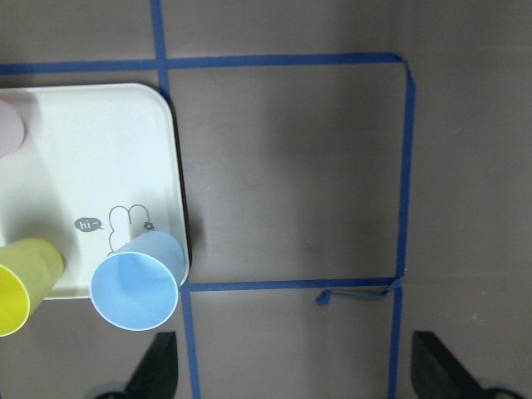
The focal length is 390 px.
I want to know how far the cup at (134, 284) is from the camera.
Options: 0.748 m | 0.390 m
Answer:
0.390 m
Is it a move to the right to line the TCP up with the cup at (134, 284)?
Options: No | Yes
Answer:
No
